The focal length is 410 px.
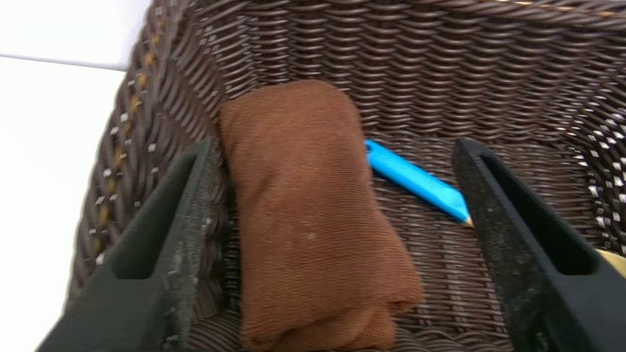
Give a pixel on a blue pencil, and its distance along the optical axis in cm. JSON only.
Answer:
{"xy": [416, 181], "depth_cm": 25.0}

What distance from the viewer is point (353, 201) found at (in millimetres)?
190

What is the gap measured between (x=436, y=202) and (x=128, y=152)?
0.174 m

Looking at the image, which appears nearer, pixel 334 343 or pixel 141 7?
pixel 334 343

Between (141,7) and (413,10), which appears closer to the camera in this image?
(413,10)

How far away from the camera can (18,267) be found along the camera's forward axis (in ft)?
0.760

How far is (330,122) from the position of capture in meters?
0.208

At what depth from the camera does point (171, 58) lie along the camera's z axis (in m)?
0.180

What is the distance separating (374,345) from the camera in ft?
0.590

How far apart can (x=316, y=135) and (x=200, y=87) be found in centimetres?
6.5

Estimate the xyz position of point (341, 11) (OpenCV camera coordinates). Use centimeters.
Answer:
(1.4, -8.4, 20.7)

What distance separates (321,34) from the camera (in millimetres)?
221

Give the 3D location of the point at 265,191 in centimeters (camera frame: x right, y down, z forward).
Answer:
(-2.2, 0.7, 19.2)

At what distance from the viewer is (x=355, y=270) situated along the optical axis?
0.581 ft

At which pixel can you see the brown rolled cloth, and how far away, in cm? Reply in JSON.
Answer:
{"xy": [308, 214], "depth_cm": 18.5}

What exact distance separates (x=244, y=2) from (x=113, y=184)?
4.49 inches

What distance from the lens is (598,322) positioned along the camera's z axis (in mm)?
69

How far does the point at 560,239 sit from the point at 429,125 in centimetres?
19.4

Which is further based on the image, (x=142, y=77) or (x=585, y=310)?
(x=142, y=77)
